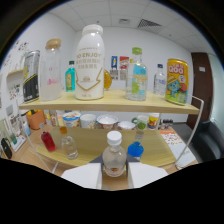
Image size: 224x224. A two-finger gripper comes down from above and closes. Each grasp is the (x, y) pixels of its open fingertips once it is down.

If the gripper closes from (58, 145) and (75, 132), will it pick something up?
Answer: Yes

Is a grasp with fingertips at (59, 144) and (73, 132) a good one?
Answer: Yes

